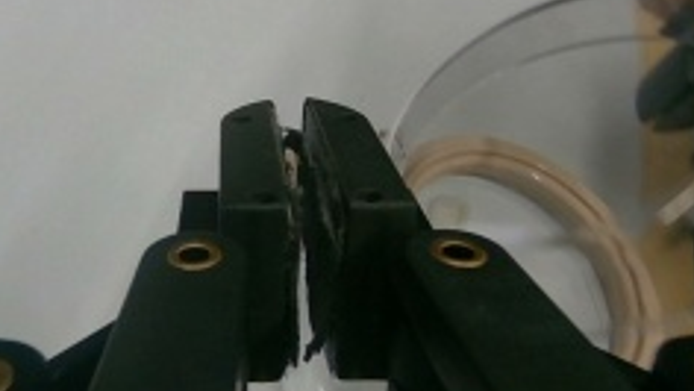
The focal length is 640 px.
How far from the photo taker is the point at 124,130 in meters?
0.251

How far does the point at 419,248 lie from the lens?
7.7 centimetres

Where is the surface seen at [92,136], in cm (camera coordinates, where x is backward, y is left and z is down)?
(-24.3, 10.2, -2.3)

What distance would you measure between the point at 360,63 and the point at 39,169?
0.165 m

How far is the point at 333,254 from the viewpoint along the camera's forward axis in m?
0.084

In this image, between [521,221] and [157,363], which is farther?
[521,221]

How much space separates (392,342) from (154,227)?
0.564 ft

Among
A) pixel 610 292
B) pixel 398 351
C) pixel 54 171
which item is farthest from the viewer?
pixel 54 171

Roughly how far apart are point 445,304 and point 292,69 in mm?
250

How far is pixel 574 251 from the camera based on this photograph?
187 millimetres

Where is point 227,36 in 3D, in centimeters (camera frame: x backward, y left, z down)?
(-29.9, 5.7, -7.6)

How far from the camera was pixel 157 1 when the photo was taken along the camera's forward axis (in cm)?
29.4

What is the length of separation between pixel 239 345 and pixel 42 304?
17.2 cm

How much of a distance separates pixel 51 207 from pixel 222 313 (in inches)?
7.28

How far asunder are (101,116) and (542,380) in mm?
229

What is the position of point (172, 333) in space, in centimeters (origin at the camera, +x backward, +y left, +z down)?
(-6.0, 1.7, 1.3)

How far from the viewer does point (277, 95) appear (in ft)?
0.957

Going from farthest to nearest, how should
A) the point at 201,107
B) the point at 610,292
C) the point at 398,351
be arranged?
the point at 201,107 → the point at 610,292 → the point at 398,351

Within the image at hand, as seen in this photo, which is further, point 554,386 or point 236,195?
point 236,195

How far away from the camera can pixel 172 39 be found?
0.285 m

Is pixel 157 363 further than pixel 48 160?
No

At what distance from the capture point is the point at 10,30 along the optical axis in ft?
0.831

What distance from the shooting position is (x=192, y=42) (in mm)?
288
